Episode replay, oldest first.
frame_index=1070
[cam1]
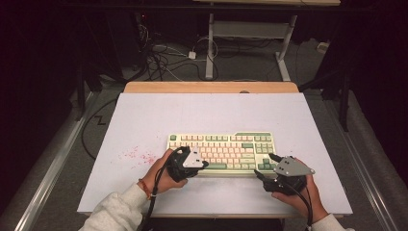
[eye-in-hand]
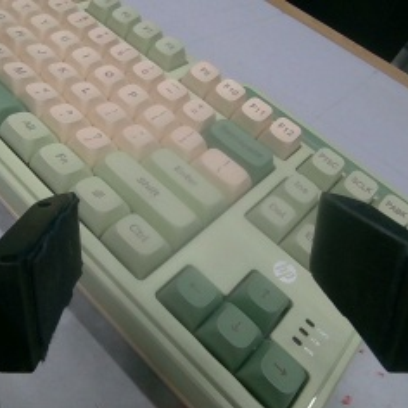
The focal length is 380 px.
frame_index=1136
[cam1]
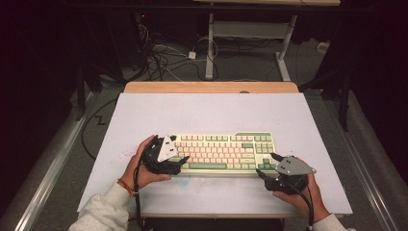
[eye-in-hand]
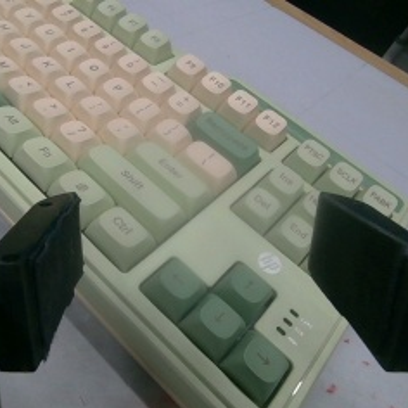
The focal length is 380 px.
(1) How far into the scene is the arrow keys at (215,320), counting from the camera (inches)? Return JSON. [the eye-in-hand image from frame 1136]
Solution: {"result_in": 5.0}
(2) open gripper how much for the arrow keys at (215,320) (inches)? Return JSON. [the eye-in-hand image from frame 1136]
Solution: {"result_in": 0.7}
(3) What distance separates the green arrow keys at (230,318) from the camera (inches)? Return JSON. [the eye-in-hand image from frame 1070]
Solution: {"result_in": 5.1}
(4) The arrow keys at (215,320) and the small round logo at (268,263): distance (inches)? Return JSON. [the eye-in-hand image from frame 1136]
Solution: {"result_in": 1.6}
